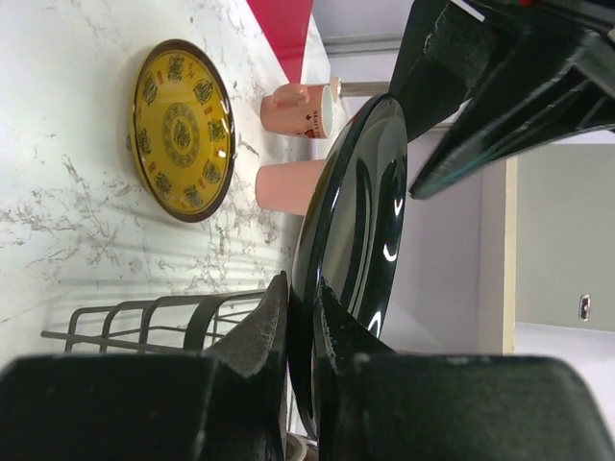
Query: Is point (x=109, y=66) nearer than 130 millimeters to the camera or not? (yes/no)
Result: no
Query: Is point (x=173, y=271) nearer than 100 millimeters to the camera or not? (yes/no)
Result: no
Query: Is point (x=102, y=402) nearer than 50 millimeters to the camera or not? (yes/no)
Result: yes
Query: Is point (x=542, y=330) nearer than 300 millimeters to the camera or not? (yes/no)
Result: no
